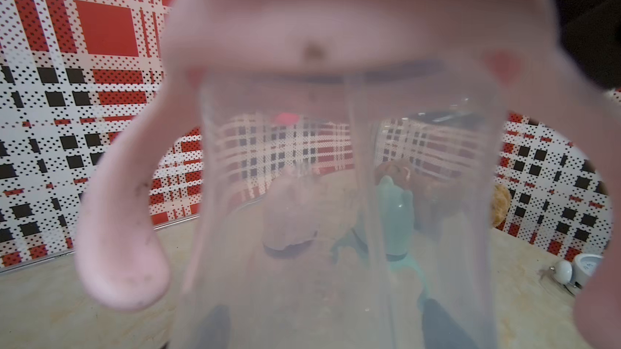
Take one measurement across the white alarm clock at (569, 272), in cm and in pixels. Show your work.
Real size ≈ 6.2 cm
Edge pixels: (561, 283), (584, 253)
Size in the image = √((584 − 561)² + (283 − 253)²) = 38 px
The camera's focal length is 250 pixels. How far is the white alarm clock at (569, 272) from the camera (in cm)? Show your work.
Distance = focal length × real size / size in the image = 250 × 6.2 / 38 = 40.8 cm
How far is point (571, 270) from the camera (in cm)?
40.3
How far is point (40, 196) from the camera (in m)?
0.422
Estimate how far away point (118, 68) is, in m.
0.429
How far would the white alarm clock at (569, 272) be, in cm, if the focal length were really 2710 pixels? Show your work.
Distance = focal length × real size / size in the image = 2710 × 6.2 / 38 = 442.2 cm
